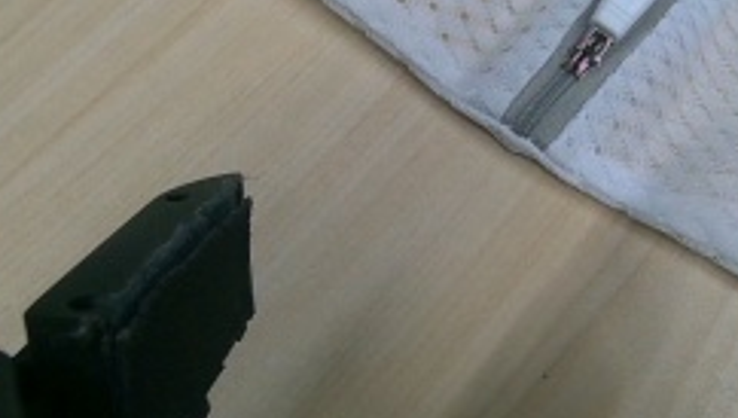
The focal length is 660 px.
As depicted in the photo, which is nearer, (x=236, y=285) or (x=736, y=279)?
(x=236, y=285)

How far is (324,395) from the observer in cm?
13.1

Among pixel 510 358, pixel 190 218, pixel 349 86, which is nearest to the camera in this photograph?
pixel 190 218

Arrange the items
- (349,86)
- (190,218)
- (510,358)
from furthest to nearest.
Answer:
(349,86) > (510,358) > (190,218)

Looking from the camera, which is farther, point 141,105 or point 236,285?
point 141,105

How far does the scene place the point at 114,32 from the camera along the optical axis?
0.160 m

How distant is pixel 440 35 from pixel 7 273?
10.3 centimetres

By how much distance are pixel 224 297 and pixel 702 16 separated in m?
0.131

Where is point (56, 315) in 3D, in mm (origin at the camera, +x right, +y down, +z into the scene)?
(-29, 10, 68)

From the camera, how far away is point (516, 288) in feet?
0.442

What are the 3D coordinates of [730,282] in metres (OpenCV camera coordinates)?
(0.076, 0.016, 0.132)

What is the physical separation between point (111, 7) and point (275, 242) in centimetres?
7.2

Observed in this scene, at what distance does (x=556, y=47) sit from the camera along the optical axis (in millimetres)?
150

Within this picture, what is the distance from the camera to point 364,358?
0.132 metres

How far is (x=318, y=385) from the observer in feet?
0.430

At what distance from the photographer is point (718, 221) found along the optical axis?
135mm

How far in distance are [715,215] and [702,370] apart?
3.3cm

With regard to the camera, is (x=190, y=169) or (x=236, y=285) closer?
(x=236, y=285)

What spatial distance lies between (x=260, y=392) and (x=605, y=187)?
0.082 metres

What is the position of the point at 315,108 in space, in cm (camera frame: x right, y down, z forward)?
(-1.2, -2.3, 15.1)

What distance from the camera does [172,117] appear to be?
15.2 centimetres

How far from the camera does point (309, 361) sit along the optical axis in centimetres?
13.3

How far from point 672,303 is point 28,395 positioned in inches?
4.48
